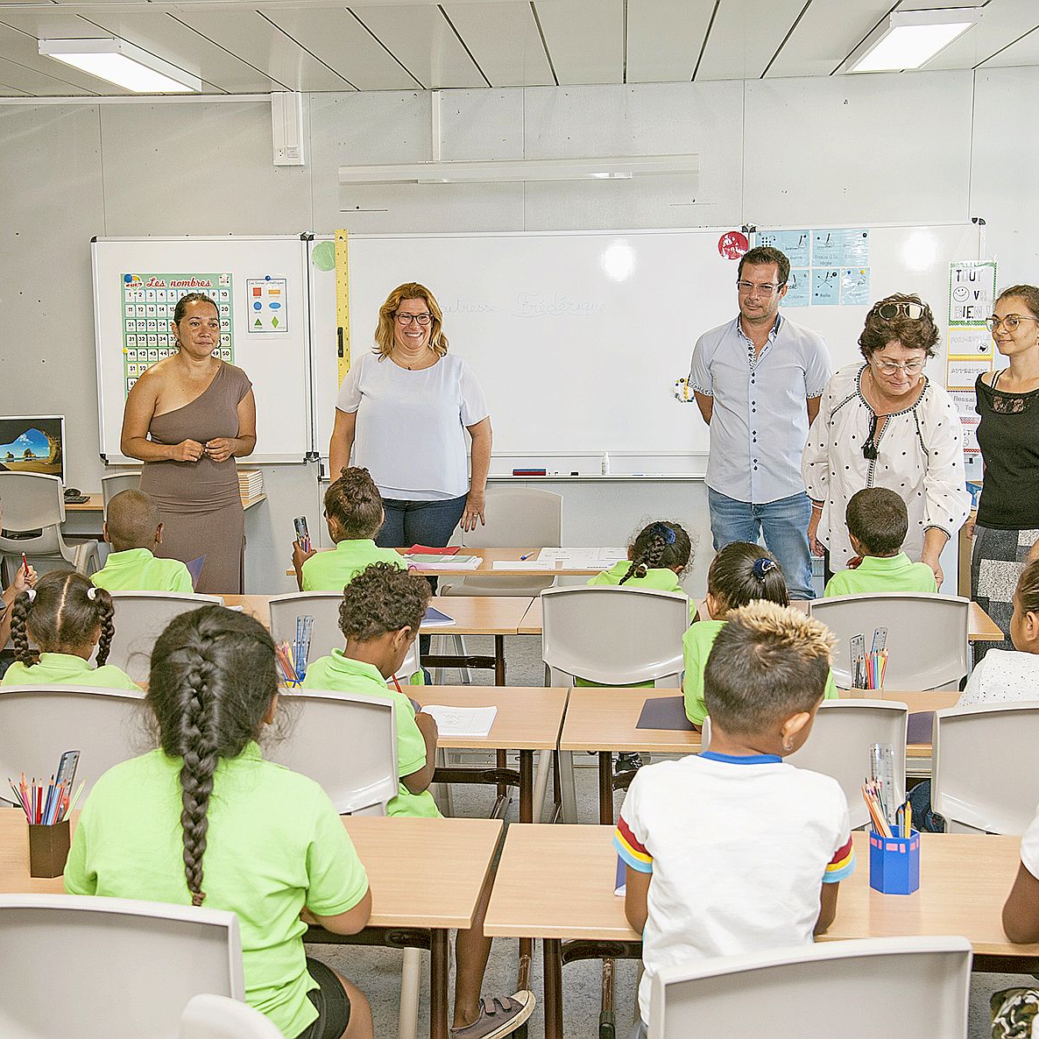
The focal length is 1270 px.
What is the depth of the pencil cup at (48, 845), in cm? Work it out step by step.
Opposite edges: (48, 824), (48, 878)
Actual size ≈ 9.4 cm
Apparent size = 878 - 824 = 54 px
Distance from the camera = focal length × actual size / apparent size = 1270 × 9.4 / 54 = 221.1 cm
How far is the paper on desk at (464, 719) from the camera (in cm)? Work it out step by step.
Opposite edges: (422, 711), (497, 713)
Actual size ≈ 17.9 cm
Apparent size = √((497 - 422)² + (713 - 711)²) = 75 px
Distance from the camera = focal length × actual size / apparent size = 1270 × 17.9 / 75 = 303.1 cm
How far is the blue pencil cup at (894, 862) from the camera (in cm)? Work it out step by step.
Opposite edges: (894, 835), (894, 894)
Actual size ≈ 9.6 cm
Apparent size = 894 - 835 = 59 px
Distance from the camera = focal length × actual size / apparent size = 1270 × 9.6 / 59 = 206.6 cm
